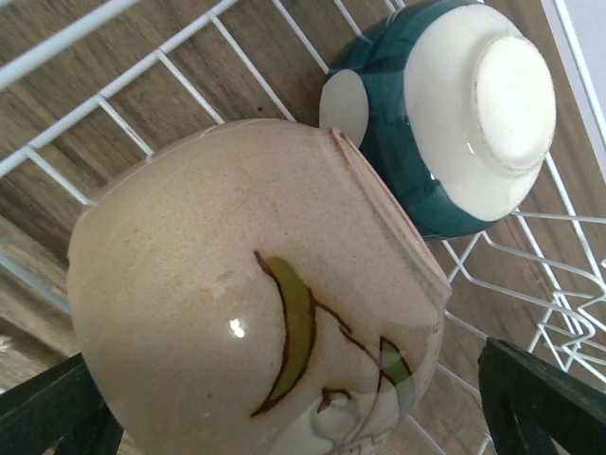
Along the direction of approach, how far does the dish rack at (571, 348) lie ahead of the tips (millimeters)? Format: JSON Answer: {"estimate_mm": 203}
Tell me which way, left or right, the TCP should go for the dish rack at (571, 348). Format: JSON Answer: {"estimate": "right"}
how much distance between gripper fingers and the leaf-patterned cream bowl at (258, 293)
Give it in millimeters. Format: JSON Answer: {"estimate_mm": 37}
